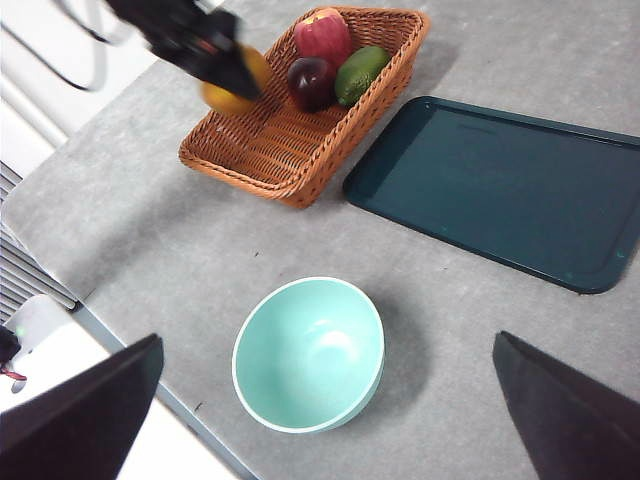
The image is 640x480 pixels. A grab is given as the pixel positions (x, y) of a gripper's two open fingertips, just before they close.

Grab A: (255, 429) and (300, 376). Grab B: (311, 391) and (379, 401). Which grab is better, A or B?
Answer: A

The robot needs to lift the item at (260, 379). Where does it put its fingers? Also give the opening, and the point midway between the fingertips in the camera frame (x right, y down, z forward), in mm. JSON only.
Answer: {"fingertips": [[252, 429], [310, 368]], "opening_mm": 62, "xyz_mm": [-36, 124, 349]}

